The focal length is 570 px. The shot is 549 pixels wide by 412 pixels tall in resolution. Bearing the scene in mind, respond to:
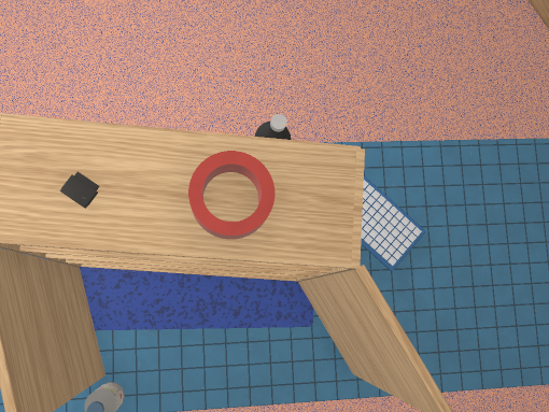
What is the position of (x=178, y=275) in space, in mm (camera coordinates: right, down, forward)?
(-221, 161, 1302)

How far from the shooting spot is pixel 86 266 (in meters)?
1.273

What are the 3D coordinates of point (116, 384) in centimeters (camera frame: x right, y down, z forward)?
(-34.6, 39.2, 124.0)

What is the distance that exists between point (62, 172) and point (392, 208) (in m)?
0.826

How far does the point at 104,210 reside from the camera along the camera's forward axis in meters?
0.762

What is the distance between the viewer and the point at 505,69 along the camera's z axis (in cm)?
234.7

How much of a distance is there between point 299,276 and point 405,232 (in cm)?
32.4

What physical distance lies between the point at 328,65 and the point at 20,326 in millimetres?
1735

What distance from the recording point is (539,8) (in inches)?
94.16

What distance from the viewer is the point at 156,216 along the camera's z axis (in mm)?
767

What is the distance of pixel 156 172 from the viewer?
2.550ft

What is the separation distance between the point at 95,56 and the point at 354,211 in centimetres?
169.3

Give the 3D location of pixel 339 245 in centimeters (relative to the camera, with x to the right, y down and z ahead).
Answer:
(9.0, 5.5, 78.7)

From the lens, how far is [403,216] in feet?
4.472

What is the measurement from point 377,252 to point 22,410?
0.854 meters

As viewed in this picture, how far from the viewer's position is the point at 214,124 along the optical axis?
2.183 metres

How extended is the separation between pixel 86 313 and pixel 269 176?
0.685 metres

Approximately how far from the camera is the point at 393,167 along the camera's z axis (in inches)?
55.12
